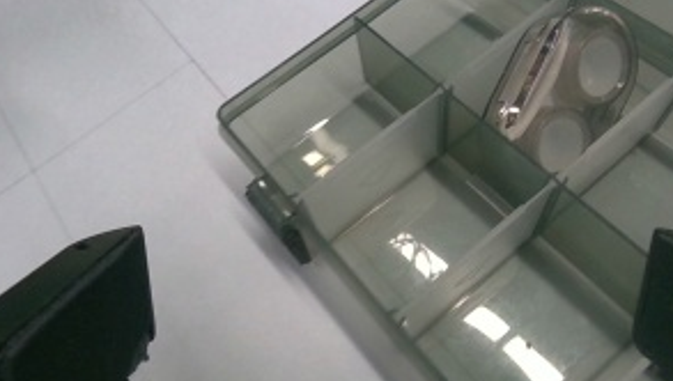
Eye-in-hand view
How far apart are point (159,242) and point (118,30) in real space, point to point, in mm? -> The distance is about 131 millimeters.
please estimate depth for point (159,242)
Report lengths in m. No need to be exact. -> Estimated at 0.21 meters.
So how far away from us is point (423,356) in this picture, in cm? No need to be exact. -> That's 13 centimeters.
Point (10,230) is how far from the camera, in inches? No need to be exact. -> 9 inches or so.
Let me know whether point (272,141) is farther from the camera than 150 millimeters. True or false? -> True
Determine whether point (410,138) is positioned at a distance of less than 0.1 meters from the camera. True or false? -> False
